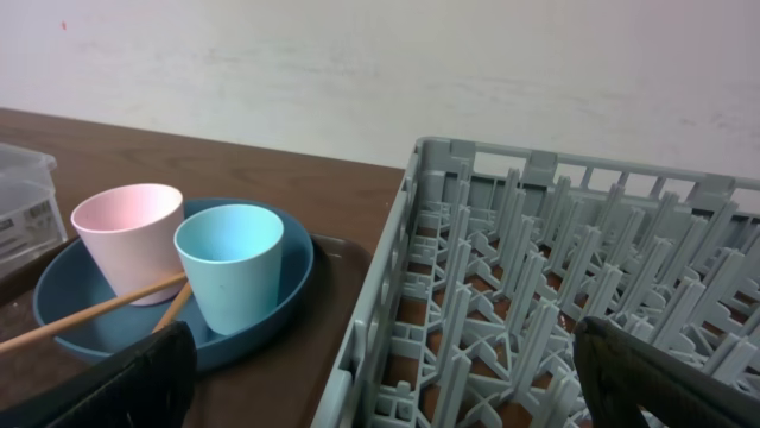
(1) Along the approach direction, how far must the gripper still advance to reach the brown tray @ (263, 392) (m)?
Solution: 0.119 metres
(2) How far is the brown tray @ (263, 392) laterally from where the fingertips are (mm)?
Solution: left by 80 millimetres
